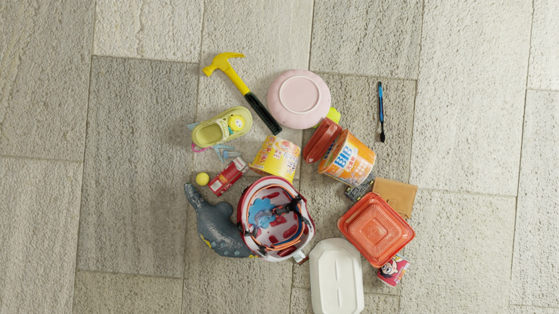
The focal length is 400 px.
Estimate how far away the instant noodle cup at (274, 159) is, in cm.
116.7
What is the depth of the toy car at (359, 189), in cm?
121.2
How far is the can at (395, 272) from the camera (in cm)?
119.6
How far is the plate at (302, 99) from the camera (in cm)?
118.4
